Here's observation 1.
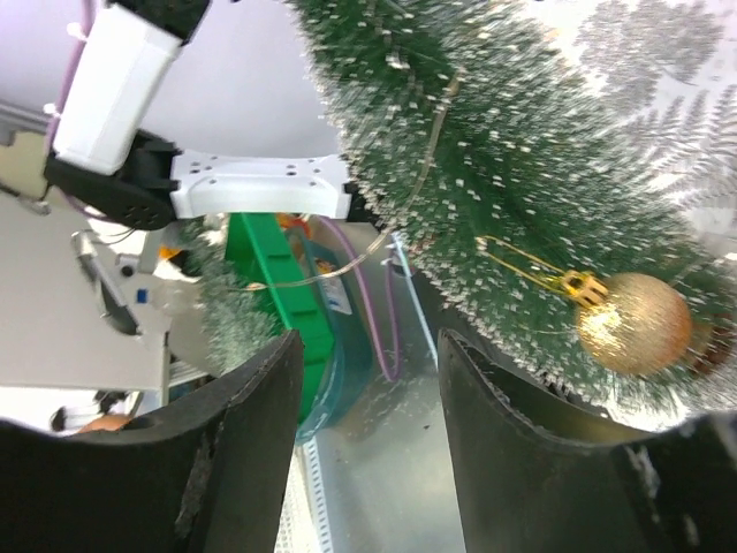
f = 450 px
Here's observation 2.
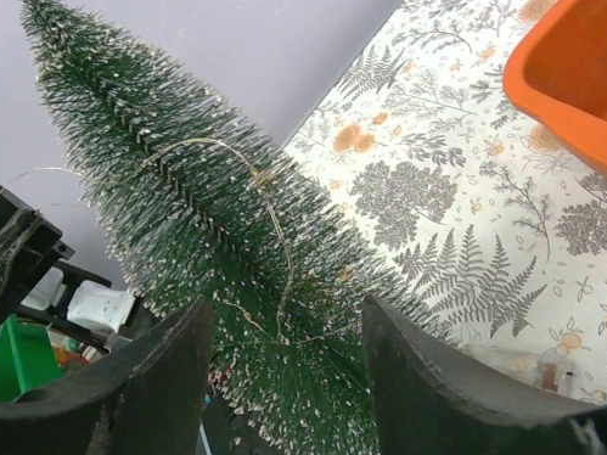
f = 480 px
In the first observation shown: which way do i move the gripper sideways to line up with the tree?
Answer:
right
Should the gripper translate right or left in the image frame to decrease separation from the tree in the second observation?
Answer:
left
